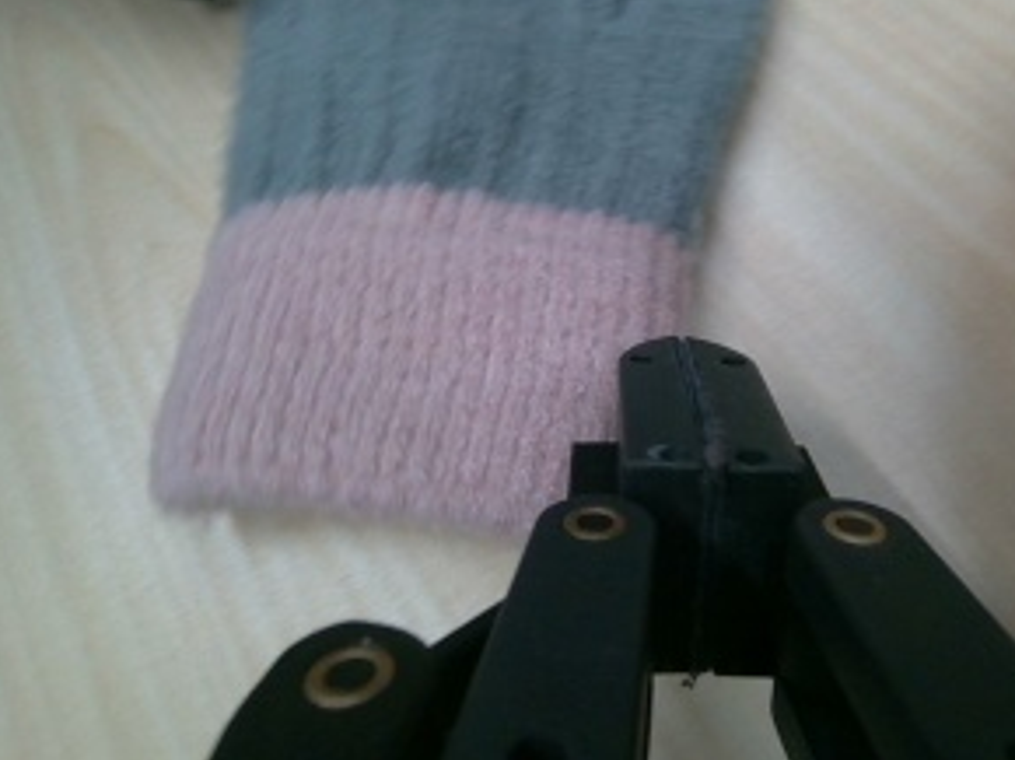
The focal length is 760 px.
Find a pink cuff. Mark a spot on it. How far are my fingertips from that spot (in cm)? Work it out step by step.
Where the fingertips would meet: at (663, 401), depth ~ 11.2 cm
Pink cuff: at (425, 344), depth ~ 12.8 cm
Forward = object depth - fingertip depth = 12.8 - 11.2 = 1.6 cm
Right of the fingertips ~ -3.9 cm
Down from the fingertips ~ -0.8 cm
Total distance = sqrt(forward**2 + right**2 + down**2) = sqrt(1.6**2 + (-3.9)**2 + (-0.8)**2) = 4.3 cm
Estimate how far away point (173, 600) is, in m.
0.129
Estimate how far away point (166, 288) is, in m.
0.149
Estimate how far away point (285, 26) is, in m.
0.156
